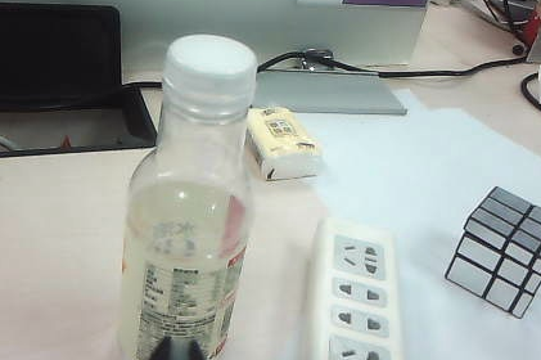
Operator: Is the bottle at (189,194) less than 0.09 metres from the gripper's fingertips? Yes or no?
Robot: no
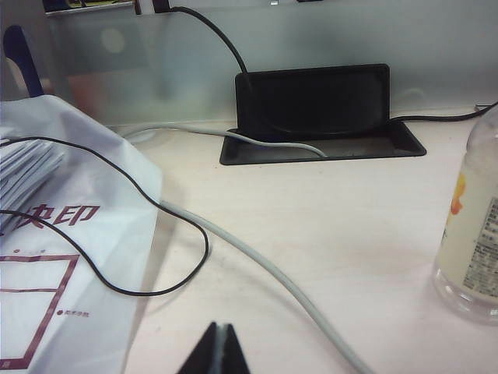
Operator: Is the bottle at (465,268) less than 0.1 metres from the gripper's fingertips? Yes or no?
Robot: no
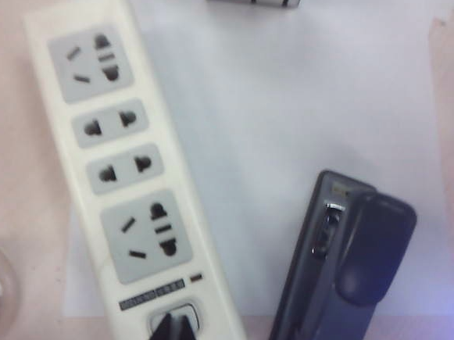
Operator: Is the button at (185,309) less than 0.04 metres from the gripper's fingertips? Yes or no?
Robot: no
